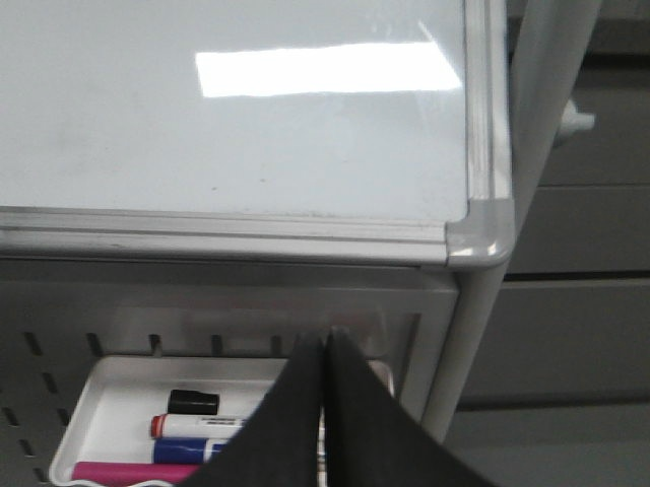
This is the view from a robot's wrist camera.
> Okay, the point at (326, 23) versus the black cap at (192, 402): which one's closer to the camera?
point at (326, 23)
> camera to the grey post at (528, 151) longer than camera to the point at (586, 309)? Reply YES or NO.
NO
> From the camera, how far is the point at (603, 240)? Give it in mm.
782
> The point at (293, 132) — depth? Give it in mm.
237
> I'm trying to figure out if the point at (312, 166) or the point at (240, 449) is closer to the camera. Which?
point at (240, 449)
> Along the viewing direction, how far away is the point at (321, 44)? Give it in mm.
246
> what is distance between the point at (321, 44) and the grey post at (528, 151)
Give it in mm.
112
